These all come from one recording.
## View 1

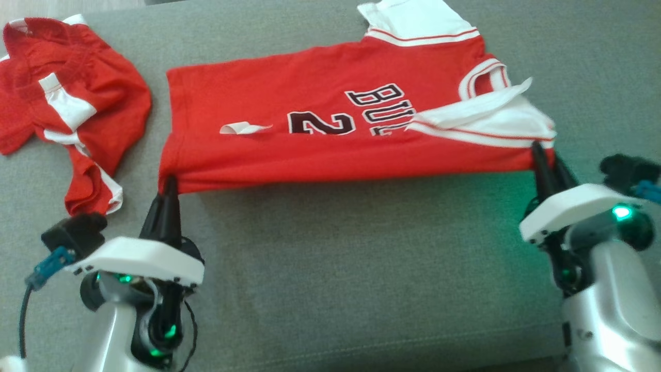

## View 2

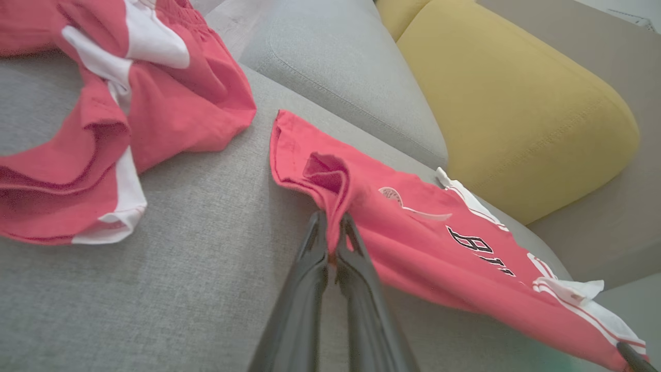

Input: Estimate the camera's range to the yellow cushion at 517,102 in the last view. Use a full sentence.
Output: The z-distance from the camera to the yellow cushion at 517,102 in the last view is 24.3 inches.
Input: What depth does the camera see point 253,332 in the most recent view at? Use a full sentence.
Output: The estimated depth of point 253,332 in the most recent view from the camera is 5.6 inches.
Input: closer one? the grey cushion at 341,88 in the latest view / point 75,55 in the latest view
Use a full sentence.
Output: The grey cushion at 341,88 in the latest view and point 75,55 in the latest view differ in depth, and the closer of them is point 75,55 in the latest view.
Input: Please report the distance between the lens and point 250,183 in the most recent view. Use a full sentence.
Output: The camera's distance to point 250,183 in the most recent view comes out to 7.8 inches.
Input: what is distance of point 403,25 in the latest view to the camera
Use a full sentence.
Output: From where the picture was taken, point 403,25 in the latest view is about 54.3 inches away.
